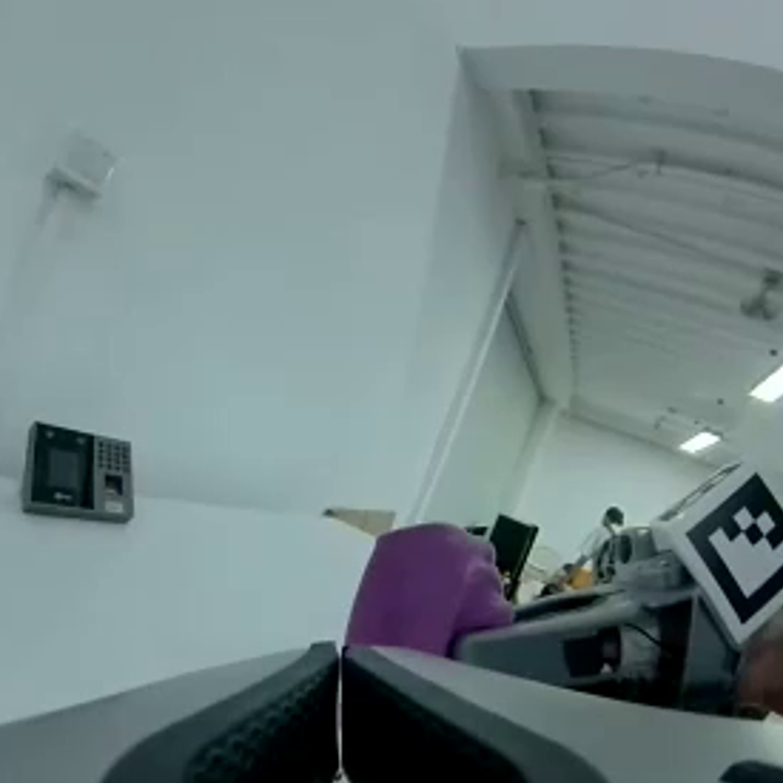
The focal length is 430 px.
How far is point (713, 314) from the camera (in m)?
2.332
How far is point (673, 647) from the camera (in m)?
0.172
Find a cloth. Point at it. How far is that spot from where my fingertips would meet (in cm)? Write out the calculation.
Where the fingertips would meet: pixel (365, 645), depth ≈ 11.0 cm
Cloth: pixel (422, 585), depth ≈ 23.2 cm
Ahead = object depth - fingertip depth = 23.2 - 11.0 = 12.2 cm
Right of the fingertips ≈ 4.1 cm
Down from the fingertips ≈ 2.3 cm
Straight-line distance = √(ahead² + right² + down²) = √(12.2² + 4.1² + 2.3²) = 13.1 cm
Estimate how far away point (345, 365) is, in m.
1.332
